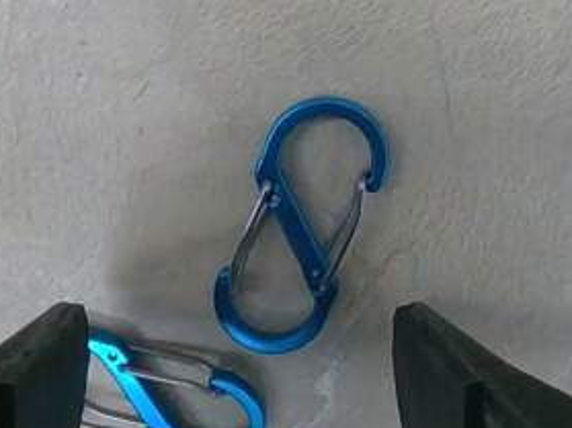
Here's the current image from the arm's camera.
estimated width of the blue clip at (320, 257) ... 1.9 centimetres
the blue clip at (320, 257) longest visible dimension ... 5.1 centimetres
